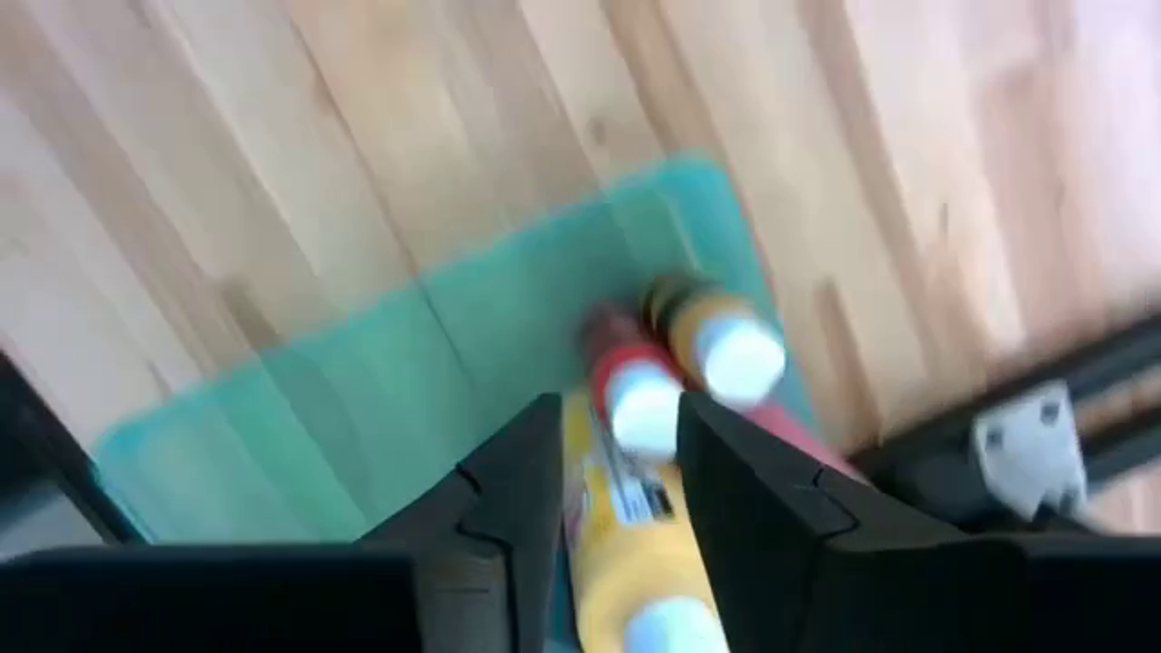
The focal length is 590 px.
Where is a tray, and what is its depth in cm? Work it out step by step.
Pixel: (363, 418)
Opposite edges: (136, 529), (749, 229)
Apparent span = √((749 - 136)² + (529 - 229)²) = 682 px
True span ≈ 33.6 cm
Depth = focal length × true span / apparent span = 590 × 33.6 / 682 = 29.1 cm
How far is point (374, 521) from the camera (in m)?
0.301
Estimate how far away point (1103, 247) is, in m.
0.298
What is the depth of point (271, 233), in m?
0.262
